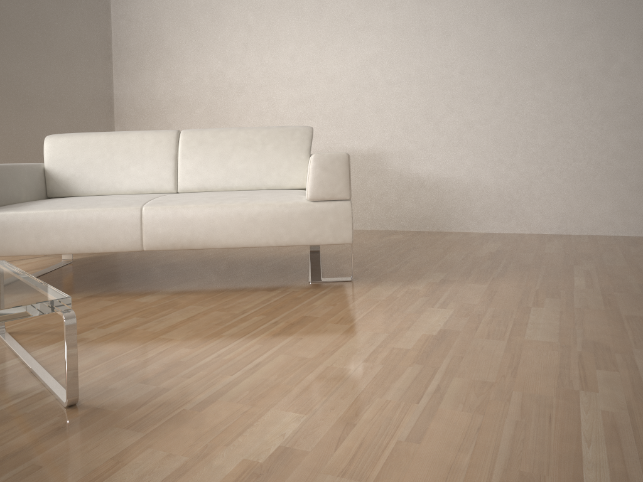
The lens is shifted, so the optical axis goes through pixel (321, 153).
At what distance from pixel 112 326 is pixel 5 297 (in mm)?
634

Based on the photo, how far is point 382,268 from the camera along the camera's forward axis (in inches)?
107

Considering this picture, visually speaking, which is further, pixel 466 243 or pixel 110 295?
pixel 466 243

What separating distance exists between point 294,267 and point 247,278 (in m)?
0.30

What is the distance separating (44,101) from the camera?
14.7 ft

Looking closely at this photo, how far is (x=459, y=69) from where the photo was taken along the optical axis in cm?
387

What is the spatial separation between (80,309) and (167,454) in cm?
125

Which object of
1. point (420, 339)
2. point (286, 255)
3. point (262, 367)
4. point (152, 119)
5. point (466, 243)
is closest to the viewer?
point (262, 367)

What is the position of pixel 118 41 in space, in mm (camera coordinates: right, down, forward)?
(-1904, -1050, 5154)

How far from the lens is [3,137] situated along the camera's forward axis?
13.6 ft

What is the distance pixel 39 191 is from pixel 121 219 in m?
0.82

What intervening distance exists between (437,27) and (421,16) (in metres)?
0.15

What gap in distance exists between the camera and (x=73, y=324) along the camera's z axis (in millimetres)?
1267

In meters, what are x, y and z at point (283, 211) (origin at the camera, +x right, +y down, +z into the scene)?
(-0.16, 0.24, 2.31)

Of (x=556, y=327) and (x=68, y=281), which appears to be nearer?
(x=556, y=327)

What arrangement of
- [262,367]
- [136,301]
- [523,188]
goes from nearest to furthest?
[262,367]
[136,301]
[523,188]

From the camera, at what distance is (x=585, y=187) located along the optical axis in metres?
3.55

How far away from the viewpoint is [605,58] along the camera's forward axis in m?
3.50

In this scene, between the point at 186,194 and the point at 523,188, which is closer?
the point at 186,194

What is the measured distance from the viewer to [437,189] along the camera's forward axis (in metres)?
3.94

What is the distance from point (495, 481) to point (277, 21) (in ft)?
12.9

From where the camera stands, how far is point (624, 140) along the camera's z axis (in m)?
3.45

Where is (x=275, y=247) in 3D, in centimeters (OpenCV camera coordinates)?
(-29, 60, 347)
